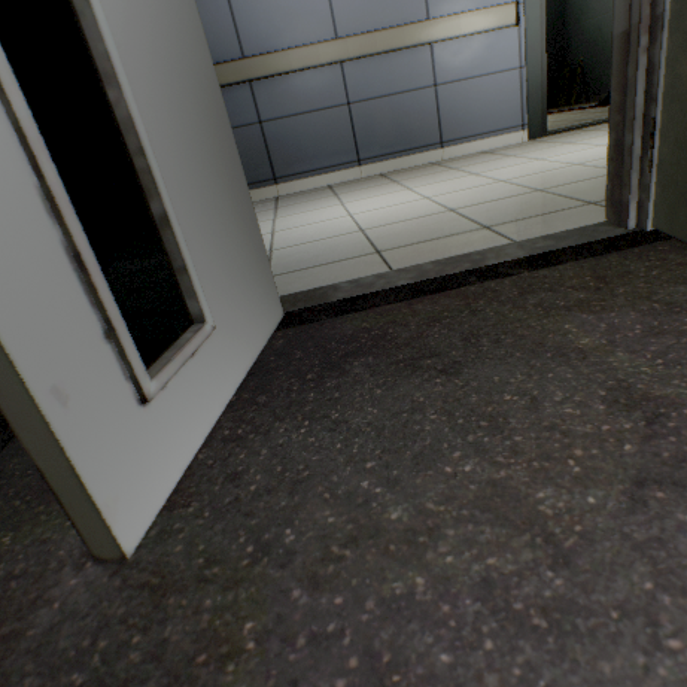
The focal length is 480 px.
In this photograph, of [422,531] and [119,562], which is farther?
[119,562]

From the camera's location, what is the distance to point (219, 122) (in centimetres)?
131

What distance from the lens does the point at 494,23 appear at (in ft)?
13.7

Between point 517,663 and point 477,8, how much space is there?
5.00 meters

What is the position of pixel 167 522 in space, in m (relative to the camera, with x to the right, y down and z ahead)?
(-0.31, 0.31, 0.84)

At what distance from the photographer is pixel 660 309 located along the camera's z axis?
115cm

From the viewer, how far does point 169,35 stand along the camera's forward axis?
3.60 ft

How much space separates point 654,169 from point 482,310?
850mm

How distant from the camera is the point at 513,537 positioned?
0.66 metres

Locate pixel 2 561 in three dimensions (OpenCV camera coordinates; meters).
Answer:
(-0.59, 0.38, 0.84)

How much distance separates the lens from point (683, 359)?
0.94 m

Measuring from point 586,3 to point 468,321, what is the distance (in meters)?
8.19

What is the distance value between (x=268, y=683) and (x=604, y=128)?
5111 mm

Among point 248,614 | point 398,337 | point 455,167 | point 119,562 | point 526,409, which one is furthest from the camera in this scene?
point 455,167

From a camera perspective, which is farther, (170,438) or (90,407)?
(170,438)

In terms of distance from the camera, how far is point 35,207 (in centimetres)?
68

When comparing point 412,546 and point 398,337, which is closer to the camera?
point 412,546

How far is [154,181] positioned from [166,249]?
0.14m

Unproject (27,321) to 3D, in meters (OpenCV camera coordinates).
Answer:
(-0.41, -0.03, 0.64)

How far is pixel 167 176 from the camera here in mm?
1019

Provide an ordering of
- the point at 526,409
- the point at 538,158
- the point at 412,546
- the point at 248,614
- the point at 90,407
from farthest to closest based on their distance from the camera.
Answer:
the point at 538,158
the point at 526,409
the point at 90,407
the point at 412,546
the point at 248,614

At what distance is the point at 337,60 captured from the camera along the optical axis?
13.7 ft

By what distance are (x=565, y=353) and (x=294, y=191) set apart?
3.96 meters
